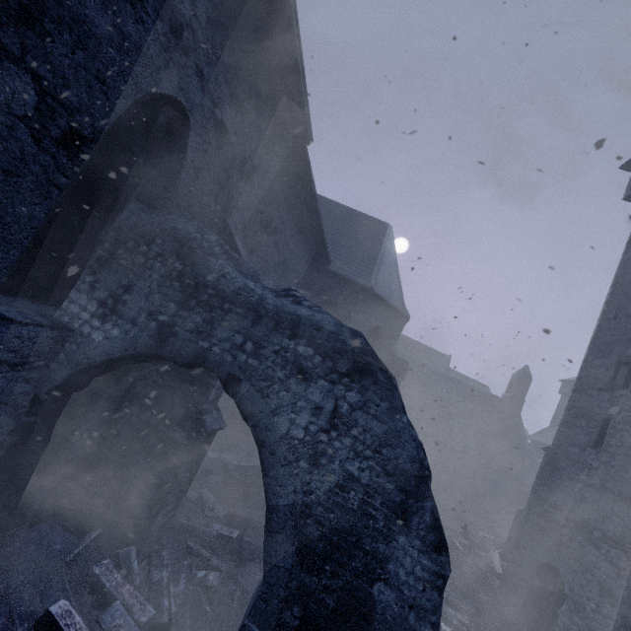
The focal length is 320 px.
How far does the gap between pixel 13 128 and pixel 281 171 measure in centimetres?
508

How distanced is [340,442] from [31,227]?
3.14 metres

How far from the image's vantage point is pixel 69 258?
340cm

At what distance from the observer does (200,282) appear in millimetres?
3312

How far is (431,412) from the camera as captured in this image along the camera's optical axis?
27.2m

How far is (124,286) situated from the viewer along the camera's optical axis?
3.47m

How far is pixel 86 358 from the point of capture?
10.9ft

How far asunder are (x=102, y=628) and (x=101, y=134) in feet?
15.3

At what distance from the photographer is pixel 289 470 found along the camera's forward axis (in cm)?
264

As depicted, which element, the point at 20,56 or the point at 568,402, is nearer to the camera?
the point at 20,56

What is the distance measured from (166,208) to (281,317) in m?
2.16

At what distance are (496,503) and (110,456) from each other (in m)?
28.3

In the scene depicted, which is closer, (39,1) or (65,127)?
(39,1)

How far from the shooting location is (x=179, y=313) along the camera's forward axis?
3295 mm

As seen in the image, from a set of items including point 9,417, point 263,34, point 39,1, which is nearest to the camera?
point 39,1

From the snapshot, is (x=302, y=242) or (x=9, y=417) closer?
(x=9, y=417)

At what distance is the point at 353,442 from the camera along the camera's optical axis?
2.63 m

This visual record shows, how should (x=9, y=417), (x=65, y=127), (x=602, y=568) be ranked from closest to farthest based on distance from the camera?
(x=65, y=127) → (x=9, y=417) → (x=602, y=568)

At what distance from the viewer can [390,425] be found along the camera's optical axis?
2605 millimetres

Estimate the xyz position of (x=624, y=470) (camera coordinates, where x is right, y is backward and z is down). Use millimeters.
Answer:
(6785, -6926, 3409)

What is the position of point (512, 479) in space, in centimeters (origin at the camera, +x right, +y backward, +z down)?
(1492, -2394, 1245)

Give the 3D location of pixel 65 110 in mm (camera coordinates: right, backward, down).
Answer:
(-1968, -2484, -1611)

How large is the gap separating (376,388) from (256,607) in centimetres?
190
